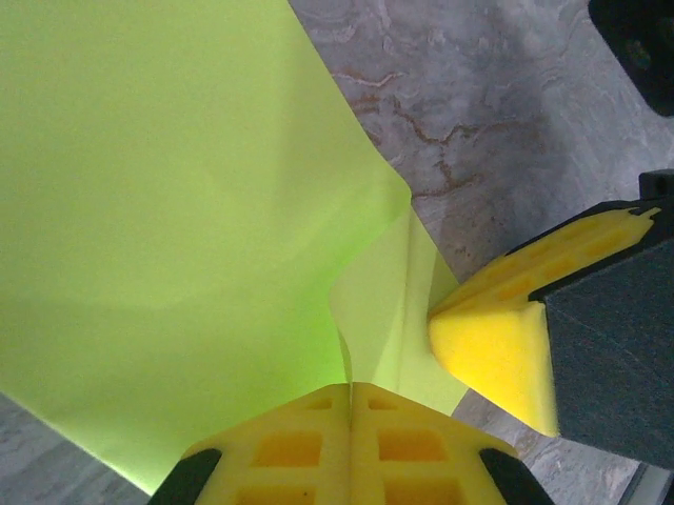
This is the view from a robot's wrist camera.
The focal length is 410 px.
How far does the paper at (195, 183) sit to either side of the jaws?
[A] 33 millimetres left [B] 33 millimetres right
A

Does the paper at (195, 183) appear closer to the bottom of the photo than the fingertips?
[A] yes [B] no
B

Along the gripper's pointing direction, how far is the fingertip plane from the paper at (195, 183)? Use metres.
0.017 metres.

